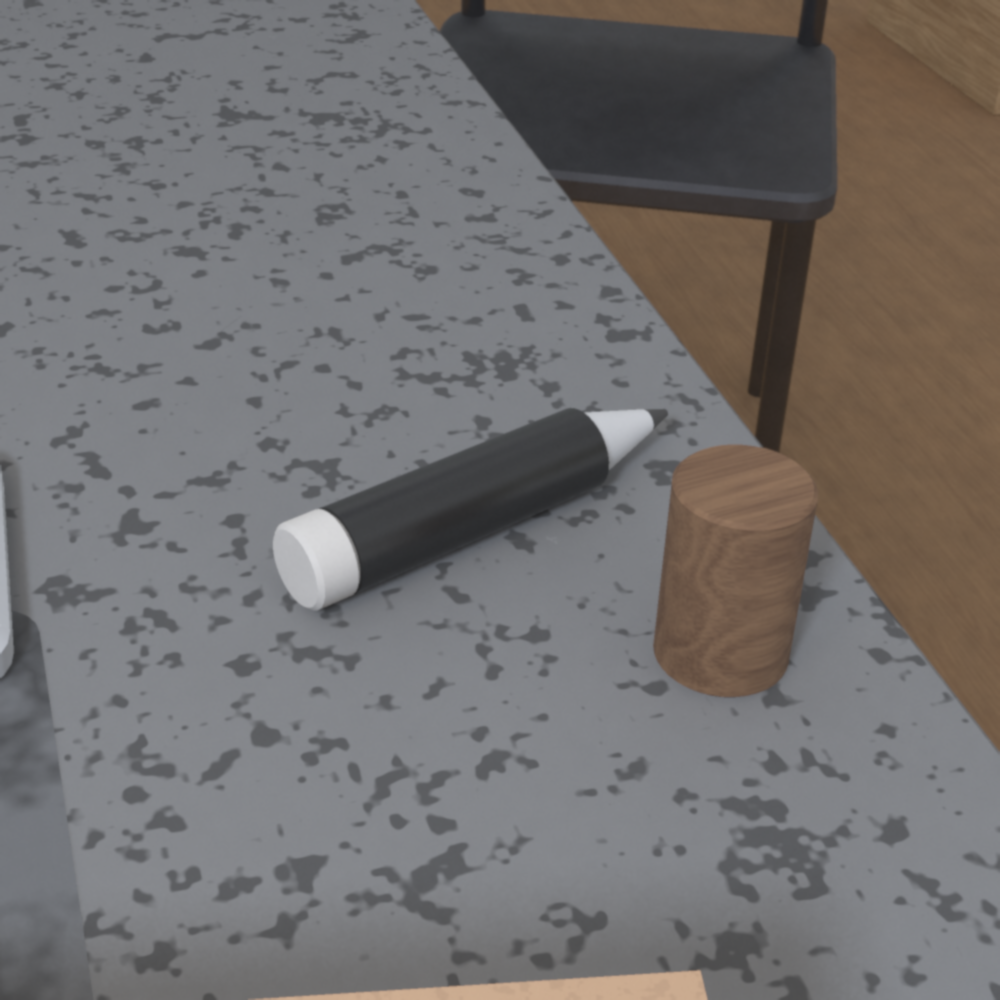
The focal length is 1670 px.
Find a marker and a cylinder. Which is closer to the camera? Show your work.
Marker: pixel (452, 502), depth ≈ 33.3 cm
Cylinder: pixel (733, 569), depth ≈ 29.4 cm
Depths: 29.4 < 33.3
Answer: cylinder
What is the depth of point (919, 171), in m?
2.688
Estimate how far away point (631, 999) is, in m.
0.166
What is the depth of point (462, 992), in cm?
16.6
